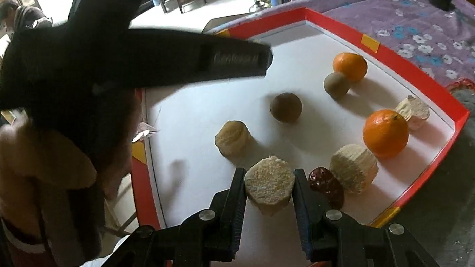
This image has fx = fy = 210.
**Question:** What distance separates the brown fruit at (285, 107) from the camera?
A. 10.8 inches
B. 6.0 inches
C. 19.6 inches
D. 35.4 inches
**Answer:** B

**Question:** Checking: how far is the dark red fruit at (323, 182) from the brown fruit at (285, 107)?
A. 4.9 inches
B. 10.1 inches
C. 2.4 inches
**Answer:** C

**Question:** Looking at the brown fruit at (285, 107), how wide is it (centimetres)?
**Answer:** 2.3 centimetres

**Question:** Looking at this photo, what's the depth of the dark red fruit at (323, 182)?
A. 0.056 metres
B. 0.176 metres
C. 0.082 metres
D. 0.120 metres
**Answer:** D

